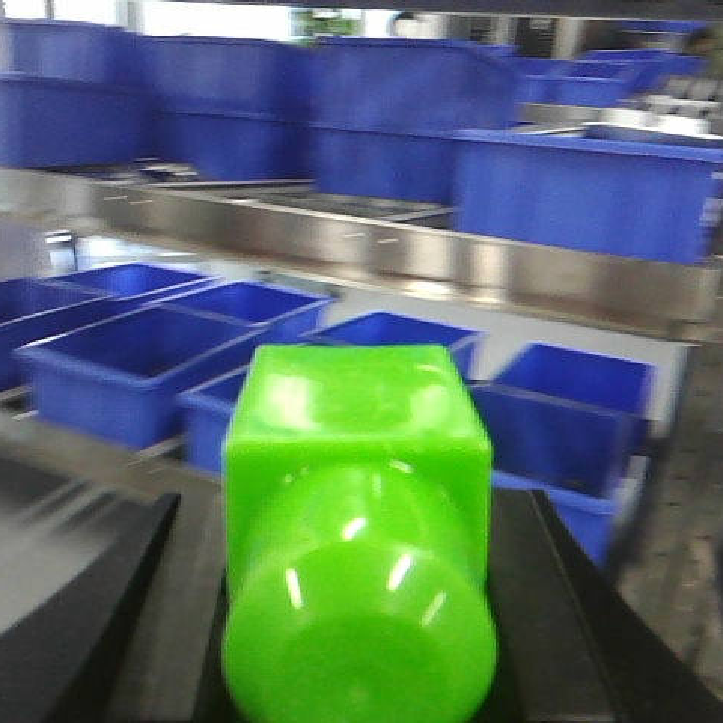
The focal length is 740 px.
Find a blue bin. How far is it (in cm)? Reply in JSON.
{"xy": [586, 195], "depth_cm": 100.7}
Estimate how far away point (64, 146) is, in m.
1.715
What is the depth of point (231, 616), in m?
0.089
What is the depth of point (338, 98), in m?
1.387
